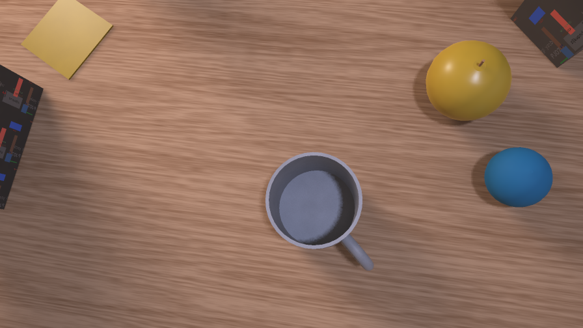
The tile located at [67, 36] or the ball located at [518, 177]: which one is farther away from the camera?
The tile
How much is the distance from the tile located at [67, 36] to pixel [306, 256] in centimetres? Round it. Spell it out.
Thirty-nine centimetres
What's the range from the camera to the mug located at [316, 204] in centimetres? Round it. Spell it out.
Forty-three centimetres
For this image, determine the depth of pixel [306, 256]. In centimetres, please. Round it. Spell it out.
Forty-two centimetres
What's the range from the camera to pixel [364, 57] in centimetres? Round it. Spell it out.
Forty-six centimetres
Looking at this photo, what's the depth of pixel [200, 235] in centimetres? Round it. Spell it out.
Forty-four centimetres
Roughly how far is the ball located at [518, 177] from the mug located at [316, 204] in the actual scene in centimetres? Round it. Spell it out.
Nineteen centimetres
